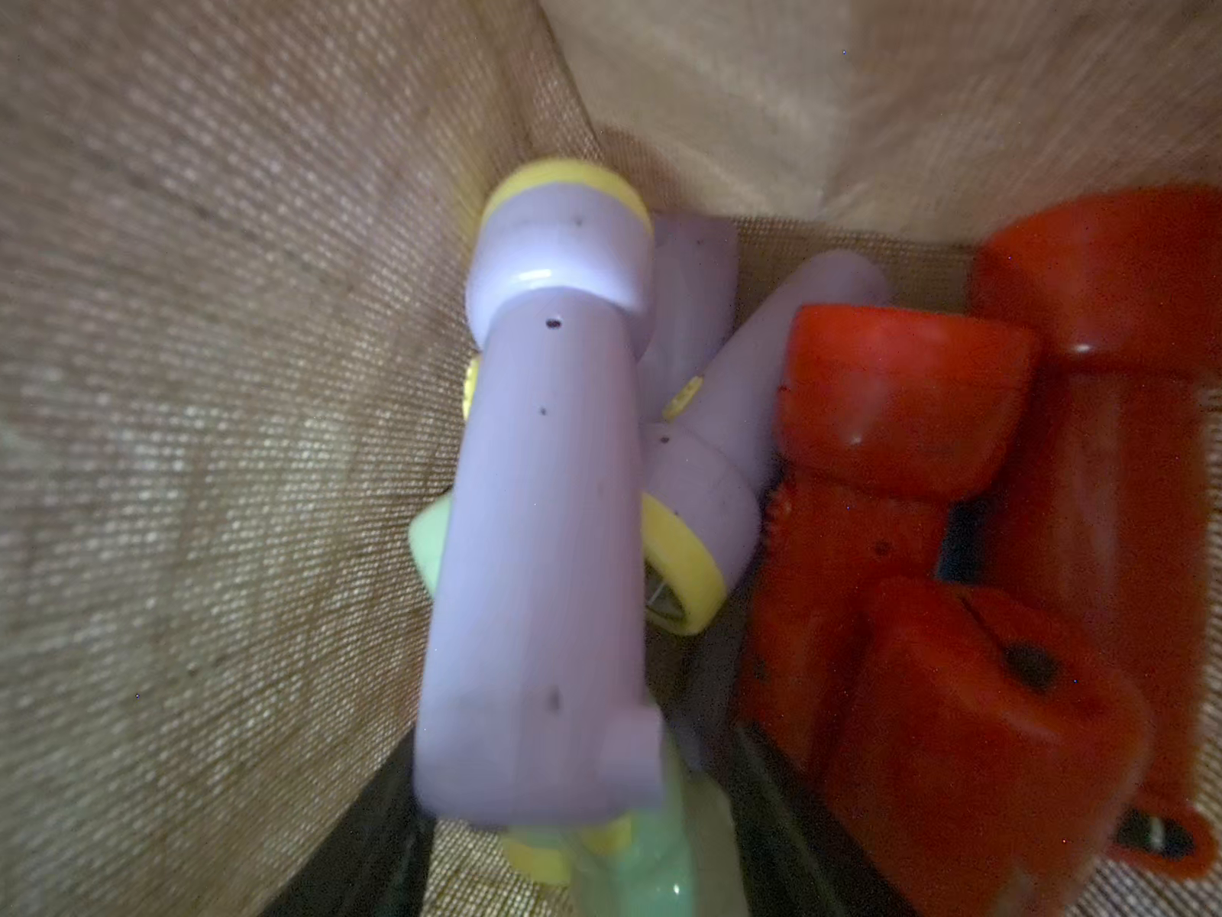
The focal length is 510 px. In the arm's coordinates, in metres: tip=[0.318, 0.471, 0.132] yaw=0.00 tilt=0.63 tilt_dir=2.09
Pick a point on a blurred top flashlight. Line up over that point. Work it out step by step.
Blurred top flashlight: pixel (541, 515)
Where the gripper would land: (589, 750)
Gap right in the image ~ -0.001 m
Gap up in the image ~ 0.041 m
Image right, in the arm's axes = (cos(yaw), sin(yaw)) = (cos(0.00), sin(0.00)) = (1.000, 0.000)
Image up, in the arm's axes = (-sin(yaw), cos(yaw)) = (0.000, 1.000)
Move = gap right * image right + gap up * image up = -0.001 * (1.000, 0.000) + 0.041 * (0.000, 1.000) = (-0.001, 0.041) m
Target = tip + move = (0.318, 0.471) + (-0.001, 0.041) = (0.317, 0.512) m
Length of the move = sqrt((-0.001)**2 + 0.041**2) = 0.041 m
Lined up before the move (within 0.02 m)? 0.041 >= 0.02, so no
